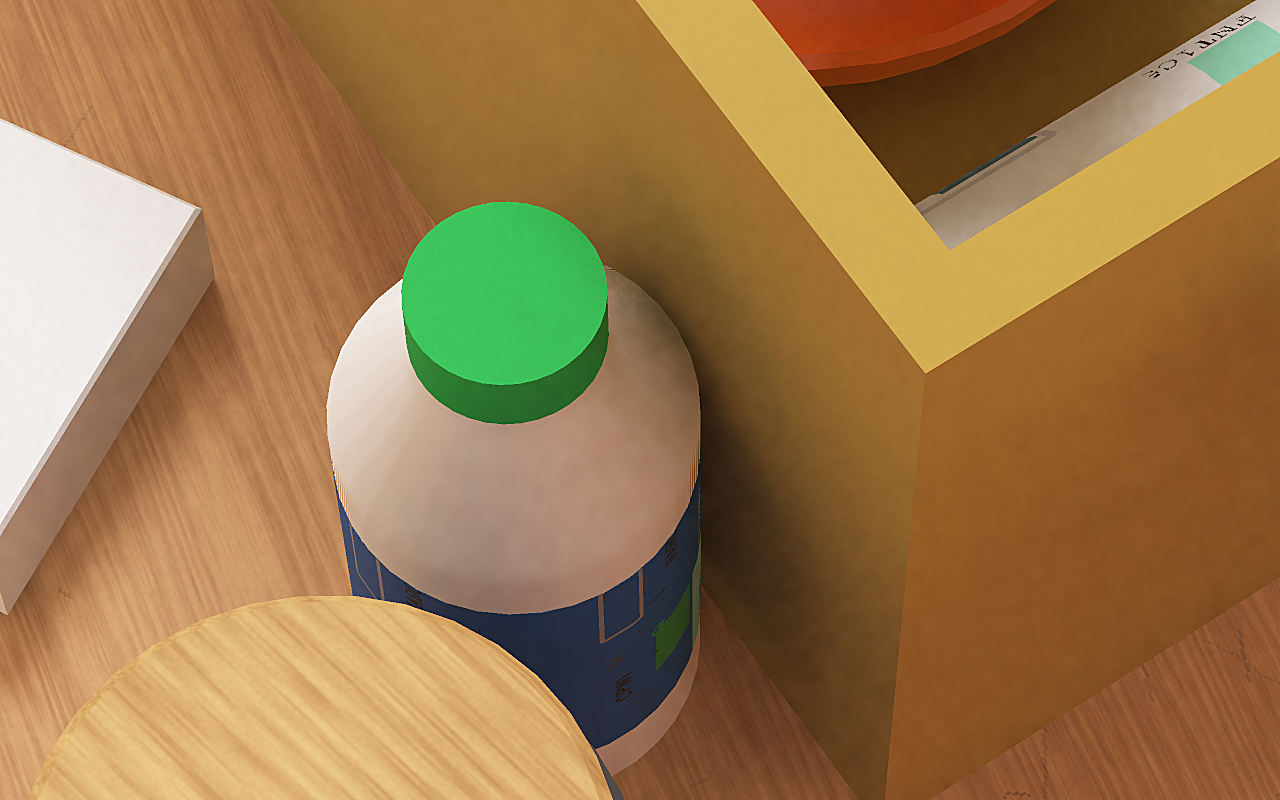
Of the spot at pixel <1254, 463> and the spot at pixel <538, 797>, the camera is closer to the spot at pixel <538, 797>.
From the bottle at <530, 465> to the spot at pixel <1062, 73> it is 19 centimetres.
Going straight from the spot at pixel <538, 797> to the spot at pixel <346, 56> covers 22 centimetres.
